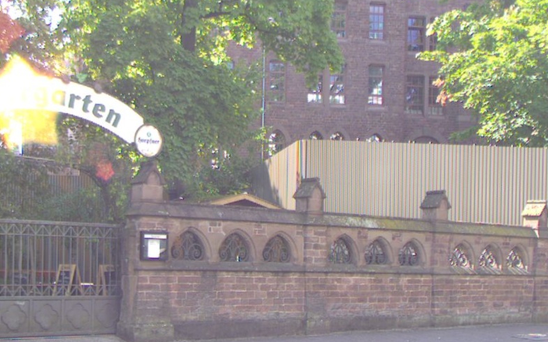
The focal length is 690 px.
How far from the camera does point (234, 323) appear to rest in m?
12.1

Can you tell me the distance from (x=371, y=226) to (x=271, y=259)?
2565 mm

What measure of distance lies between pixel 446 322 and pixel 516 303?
295 centimetres

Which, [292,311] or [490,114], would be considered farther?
[490,114]

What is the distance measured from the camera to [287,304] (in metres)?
12.9

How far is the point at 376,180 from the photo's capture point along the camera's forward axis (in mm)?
19798

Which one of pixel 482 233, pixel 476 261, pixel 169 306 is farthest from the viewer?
pixel 476 261

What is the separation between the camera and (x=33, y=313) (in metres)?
10.5

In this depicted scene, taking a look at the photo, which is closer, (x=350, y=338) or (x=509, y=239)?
(x=350, y=338)

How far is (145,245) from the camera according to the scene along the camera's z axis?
36.4 ft

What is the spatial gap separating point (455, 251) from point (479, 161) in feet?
10.3

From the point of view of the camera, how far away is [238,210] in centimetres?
1241

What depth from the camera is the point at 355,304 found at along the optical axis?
46.0 feet

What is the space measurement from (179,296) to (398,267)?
5350 millimetres

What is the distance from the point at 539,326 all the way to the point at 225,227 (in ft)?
25.1

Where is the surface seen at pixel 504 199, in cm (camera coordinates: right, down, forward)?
(637, 85, 2060)

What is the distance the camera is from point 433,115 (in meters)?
44.0

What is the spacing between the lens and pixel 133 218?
11.1 metres

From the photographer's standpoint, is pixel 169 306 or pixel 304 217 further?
pixel 304 217

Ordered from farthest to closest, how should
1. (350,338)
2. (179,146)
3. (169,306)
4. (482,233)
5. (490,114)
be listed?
(490,114), (482,233), (179,146), (350,338), (169,306)

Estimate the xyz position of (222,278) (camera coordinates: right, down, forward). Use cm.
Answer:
(-90, 182, 1207)

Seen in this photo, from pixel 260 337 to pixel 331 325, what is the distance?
2240mm

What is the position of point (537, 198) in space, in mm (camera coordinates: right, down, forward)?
(6219, 695, 17710)
